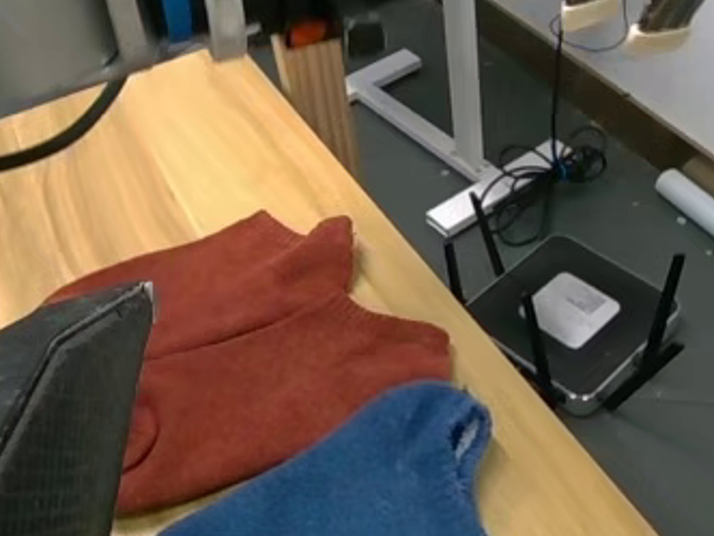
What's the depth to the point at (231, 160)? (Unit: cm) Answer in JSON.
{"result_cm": 56.1}
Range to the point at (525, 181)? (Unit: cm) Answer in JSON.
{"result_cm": 132.6}
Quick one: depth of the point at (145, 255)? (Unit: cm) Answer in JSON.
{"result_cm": 49.3}
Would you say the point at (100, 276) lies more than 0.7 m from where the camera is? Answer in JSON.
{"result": false}
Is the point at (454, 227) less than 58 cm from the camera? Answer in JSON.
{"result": false}
